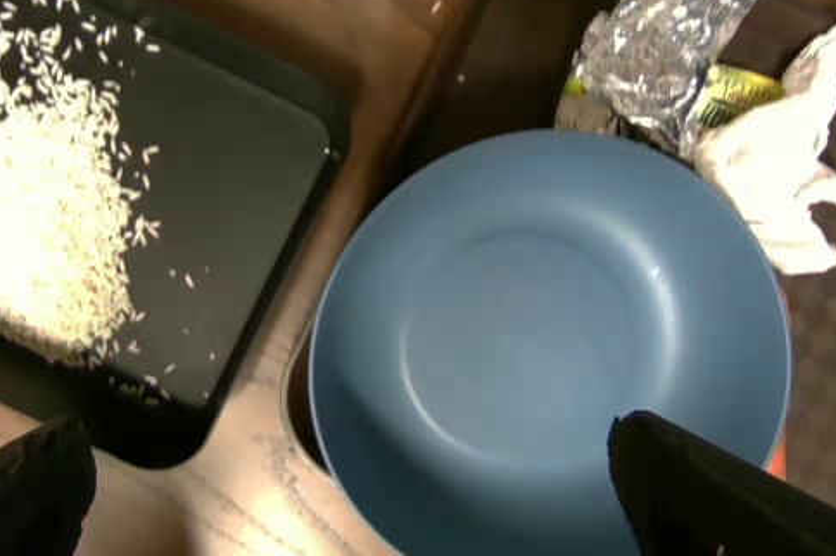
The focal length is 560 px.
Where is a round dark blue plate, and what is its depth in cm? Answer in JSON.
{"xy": [553, 299], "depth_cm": 27.7}
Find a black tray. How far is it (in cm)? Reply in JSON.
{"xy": [242, 118], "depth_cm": 27.1}
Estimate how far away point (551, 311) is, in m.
0.278
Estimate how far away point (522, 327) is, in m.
0.278
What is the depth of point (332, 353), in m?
0.245
